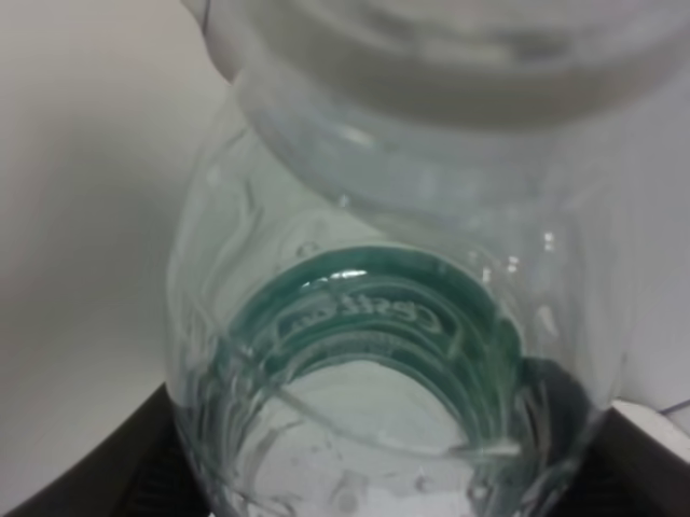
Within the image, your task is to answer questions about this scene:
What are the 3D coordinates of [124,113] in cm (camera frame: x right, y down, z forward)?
(-12.1, -7.9, 36.0)

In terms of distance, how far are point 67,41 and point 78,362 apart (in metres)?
0.172

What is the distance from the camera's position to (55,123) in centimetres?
35.1

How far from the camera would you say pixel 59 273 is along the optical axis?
354mm

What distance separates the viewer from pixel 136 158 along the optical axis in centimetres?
36.1

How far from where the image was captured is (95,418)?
32.8 cm

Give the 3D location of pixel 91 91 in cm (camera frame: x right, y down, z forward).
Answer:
(-13.8, -9.1, 35.7)

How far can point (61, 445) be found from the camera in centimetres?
31.7

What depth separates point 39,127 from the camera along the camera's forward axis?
34.8cm

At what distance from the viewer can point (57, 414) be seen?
324mm

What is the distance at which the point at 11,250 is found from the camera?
348mm

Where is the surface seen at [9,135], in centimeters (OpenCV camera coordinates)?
(-17.5, -6.4, 34.3)

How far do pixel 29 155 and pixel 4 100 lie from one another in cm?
3.2

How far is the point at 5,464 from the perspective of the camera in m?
0.307
